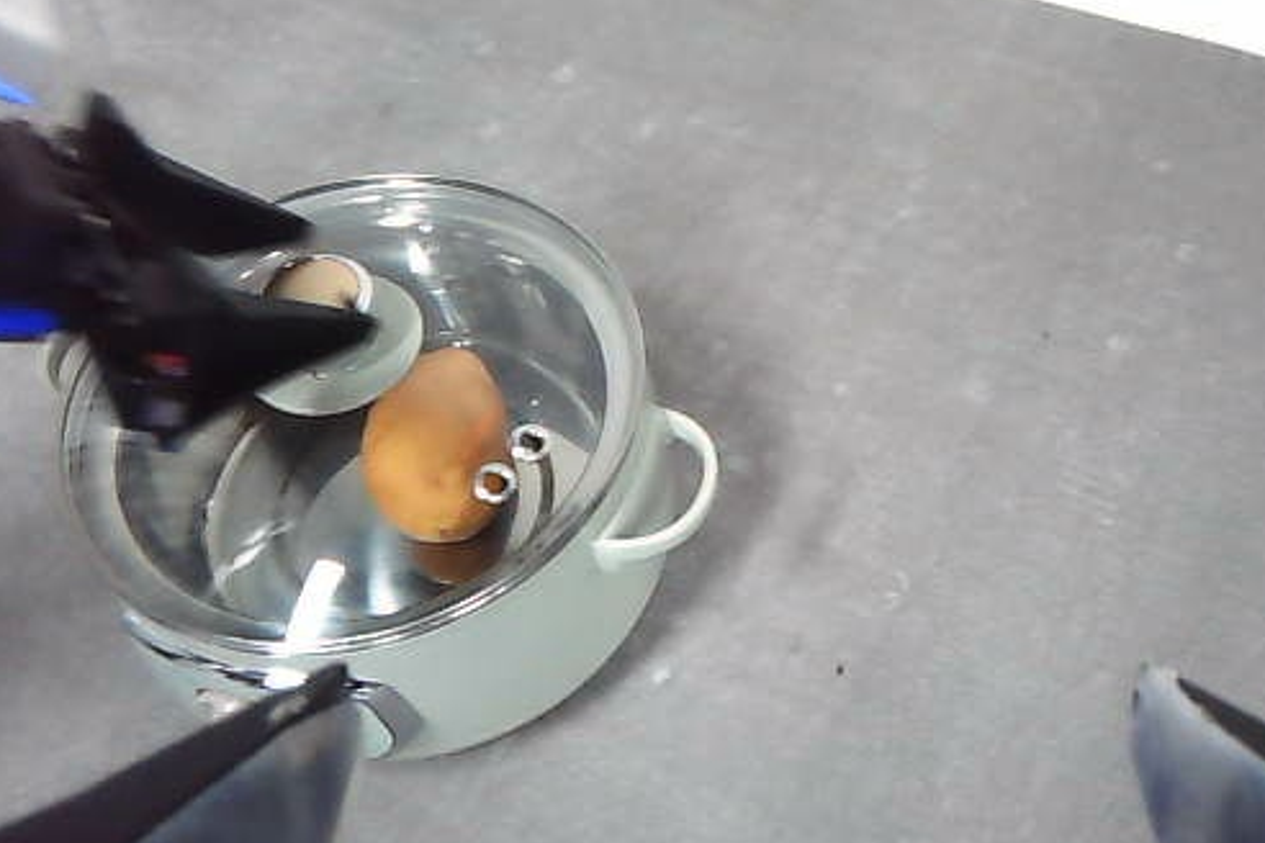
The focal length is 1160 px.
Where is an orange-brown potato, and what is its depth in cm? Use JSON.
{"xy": [433, 433], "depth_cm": 50.7}
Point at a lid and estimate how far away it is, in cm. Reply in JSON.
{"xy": [250, 538], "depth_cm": 55.4}
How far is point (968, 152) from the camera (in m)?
0.735
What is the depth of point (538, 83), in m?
0.781
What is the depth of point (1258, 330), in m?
0.652
